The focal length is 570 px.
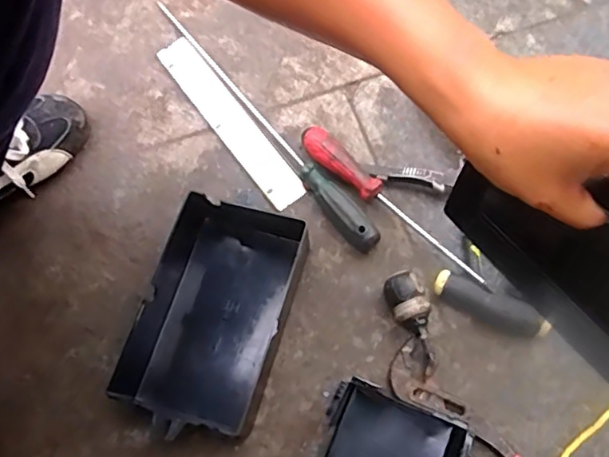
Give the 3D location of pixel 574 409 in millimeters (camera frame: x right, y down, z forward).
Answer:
(256, 172, 525)

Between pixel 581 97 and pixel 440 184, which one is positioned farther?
pixel 440 184

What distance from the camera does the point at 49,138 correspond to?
2.011 feet

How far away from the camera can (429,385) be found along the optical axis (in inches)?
20.80

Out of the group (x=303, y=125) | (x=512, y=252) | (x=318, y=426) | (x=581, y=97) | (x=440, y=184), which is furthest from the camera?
(x=303, y=125)

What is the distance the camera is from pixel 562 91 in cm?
25.9

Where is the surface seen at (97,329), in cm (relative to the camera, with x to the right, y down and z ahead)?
(-20.5, 10.1, 57.7)

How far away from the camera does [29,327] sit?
1.920 ft

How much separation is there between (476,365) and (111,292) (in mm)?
372

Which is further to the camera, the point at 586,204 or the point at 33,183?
the point at 33,183

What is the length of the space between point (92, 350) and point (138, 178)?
187 mm

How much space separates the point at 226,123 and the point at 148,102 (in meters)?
0.096

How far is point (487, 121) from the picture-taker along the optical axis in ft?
0.884

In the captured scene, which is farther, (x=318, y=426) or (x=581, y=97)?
(x=318, y=426)

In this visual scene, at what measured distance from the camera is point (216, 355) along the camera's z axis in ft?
1.830

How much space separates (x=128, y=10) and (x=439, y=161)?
42.1 centimetres

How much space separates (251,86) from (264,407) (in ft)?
1.170

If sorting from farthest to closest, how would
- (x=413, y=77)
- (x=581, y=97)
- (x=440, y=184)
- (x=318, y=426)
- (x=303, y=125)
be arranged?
(x=303, y=125) → (x=440, y=184) → (x=318, y=426) → (x=413, y=77) → (x=581, y=97)

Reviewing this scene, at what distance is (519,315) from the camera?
21.45 inches

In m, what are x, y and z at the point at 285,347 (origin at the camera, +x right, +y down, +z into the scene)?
(-0.018, 0.117, 0.560)

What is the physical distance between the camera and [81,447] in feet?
1.777

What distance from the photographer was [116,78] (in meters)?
0.677

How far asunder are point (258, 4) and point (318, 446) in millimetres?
390
